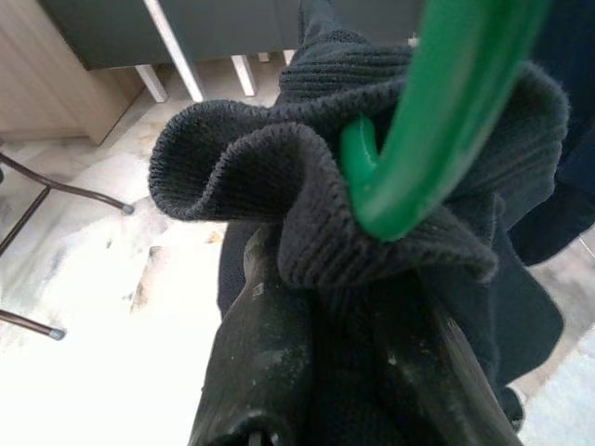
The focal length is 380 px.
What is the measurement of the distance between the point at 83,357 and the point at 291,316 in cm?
98.6

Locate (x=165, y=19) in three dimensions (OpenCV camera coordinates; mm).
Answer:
(-382, -571, 1046)

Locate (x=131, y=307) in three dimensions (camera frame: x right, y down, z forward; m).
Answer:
(-0.415, 0.202, 0.911)

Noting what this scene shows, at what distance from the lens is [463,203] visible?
0.076 metres

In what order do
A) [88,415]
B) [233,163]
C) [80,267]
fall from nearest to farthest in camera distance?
[233,163] < [88,415] < [80,267]

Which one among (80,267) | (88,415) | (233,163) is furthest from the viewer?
(80,267)

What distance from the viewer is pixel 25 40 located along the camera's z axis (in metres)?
1.102

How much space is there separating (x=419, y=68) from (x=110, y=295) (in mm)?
1043

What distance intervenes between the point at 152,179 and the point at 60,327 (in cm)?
105.9

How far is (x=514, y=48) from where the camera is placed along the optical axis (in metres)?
0.052

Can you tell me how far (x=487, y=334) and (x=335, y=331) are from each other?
43 millimetres

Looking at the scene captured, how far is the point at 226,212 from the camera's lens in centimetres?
6.8

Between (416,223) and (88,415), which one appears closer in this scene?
(416,223)

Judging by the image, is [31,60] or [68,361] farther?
[31,60]

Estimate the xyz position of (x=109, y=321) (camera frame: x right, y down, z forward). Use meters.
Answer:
(-0.464, 0.236, 0.900)

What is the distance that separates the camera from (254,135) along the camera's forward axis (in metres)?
0.060

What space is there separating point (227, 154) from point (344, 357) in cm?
3.9

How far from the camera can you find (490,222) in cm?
7.4

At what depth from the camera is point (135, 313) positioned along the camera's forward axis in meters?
0.896

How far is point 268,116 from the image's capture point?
0.212 feet

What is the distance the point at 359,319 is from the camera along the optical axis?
6.6 cm

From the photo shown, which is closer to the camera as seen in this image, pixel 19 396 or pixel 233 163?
pixel 233 163

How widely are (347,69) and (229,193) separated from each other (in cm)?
3.3
